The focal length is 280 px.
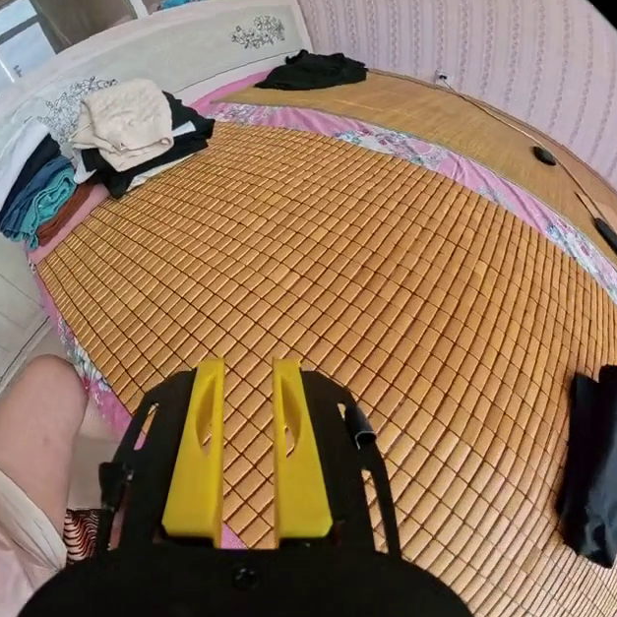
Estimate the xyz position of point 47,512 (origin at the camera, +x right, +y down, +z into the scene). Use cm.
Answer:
(-32.3, 24.8, 17.4)

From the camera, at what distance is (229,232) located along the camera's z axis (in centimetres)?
43.6

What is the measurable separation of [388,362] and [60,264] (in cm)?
66.5

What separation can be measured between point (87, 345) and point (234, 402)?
0.869ft

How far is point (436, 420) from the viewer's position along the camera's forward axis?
0.268 meters

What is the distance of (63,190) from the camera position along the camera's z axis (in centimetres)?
43.7

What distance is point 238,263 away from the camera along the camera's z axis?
397 mm

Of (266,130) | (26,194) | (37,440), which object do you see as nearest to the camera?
(37,440)

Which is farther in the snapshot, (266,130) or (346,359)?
(266,130)

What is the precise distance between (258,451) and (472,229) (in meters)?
0.470

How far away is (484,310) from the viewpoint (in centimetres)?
34.5

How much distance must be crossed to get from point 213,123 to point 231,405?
61.1 cm

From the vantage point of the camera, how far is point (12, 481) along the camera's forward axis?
0.501ft

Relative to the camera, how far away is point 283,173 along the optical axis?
0.521m

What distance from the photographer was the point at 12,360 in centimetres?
76.1

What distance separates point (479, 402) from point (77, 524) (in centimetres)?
57.3

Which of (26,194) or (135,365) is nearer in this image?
(135,365)

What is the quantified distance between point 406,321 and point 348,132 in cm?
52.9

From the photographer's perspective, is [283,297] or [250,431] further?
[283,297]

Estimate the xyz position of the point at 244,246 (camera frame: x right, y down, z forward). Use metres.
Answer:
(-0.095, -0.098, 0.416)

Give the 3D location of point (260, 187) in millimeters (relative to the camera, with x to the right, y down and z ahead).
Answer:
(-82, -231, 499)

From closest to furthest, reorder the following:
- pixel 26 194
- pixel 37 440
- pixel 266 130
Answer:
pixel 37 440
pixel 26 194
pixel 266 130

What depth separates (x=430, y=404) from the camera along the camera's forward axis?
278 millimetres
